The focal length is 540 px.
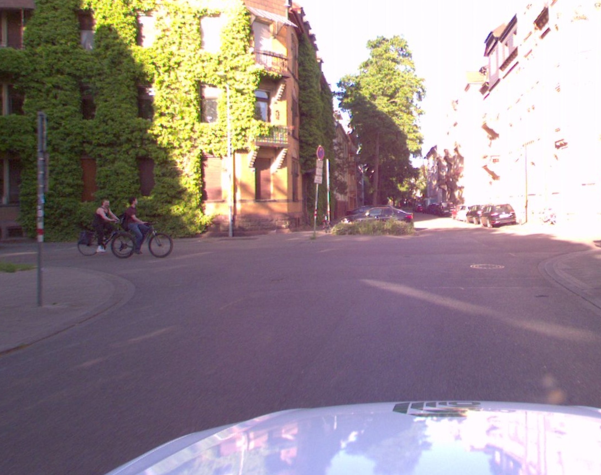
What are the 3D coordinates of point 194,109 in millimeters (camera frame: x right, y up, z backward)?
(-4602, 5899, -26416)

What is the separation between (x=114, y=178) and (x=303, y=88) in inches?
456

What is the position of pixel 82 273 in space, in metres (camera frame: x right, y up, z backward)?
(-4.87, -0.78, -14.33)

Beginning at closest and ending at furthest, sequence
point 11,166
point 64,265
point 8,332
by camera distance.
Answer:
point 8,332 → point 64,265 → point 11,166

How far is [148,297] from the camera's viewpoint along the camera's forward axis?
10.3 metres

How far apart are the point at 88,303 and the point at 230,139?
57.4 ft

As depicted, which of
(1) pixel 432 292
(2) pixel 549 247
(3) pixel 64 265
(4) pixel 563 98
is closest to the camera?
(1) pixel 432 292

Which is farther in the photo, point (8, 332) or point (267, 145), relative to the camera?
point (267, 145)

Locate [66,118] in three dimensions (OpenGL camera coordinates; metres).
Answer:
(-10.00, 5.38, -26.96)

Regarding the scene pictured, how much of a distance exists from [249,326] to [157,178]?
21.0 m

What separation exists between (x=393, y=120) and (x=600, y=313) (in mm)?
45035

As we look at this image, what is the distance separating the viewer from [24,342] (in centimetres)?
717

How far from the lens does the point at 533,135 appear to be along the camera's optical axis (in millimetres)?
32194

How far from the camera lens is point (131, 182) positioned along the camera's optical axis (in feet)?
88.4

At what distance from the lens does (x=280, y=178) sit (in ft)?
91.8

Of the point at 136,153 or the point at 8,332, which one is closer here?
the point at 8,332

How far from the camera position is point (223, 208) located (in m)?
26.9

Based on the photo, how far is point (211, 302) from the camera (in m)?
8.93

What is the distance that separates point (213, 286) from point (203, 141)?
1681 centimetres

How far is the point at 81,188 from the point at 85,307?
65.0 feet

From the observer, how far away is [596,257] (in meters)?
11.9

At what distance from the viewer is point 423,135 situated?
46965 millimetres

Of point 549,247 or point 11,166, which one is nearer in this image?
point 549,247
